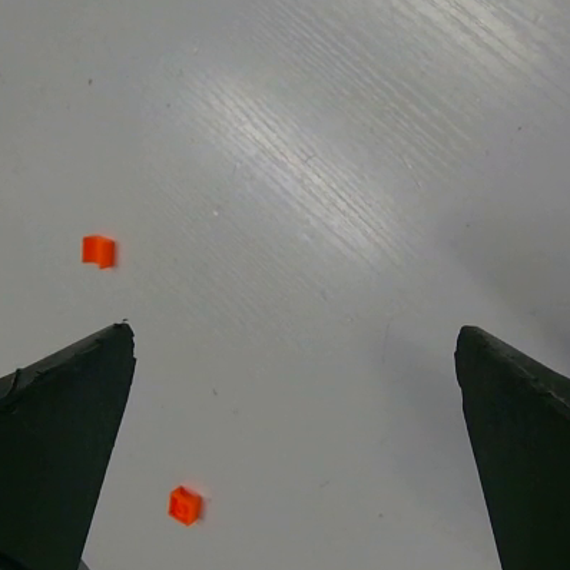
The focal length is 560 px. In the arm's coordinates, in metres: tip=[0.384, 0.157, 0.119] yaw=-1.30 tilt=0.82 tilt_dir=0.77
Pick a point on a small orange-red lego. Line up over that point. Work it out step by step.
Small orange-red lego: at (184, 507)
Spot straight below the gripper: (415, 273)
Error right in the picture ≈ -0.132 m
Error up in the picture ≈ -0.149 m
Picture right, in the arm's axes = (cos(yaw), sin(yaw)) = (cos(-1.30), sin(-1.30)) = (0.267, -0.964)
Picture up, in the arm's axes = (-sin(yaw), cos(yaw)) = (0.964, 0.267)
Move = error right * picture right + error up * picture up = -0.132 * (0.267, -0.964) + (-0.149) * (0.964, 0.267) = (-0.179, 0.087) m
Target = tip + move = (0.384, 0.157) + (-0.179, 0.087) = (0.205, 0.244) m
Distance to move = sqrt((-0.179)^2 + 0.087^2) = 0.199 m
Already lined up (within 0.02 m)? 0.199 >= 0.02, so no
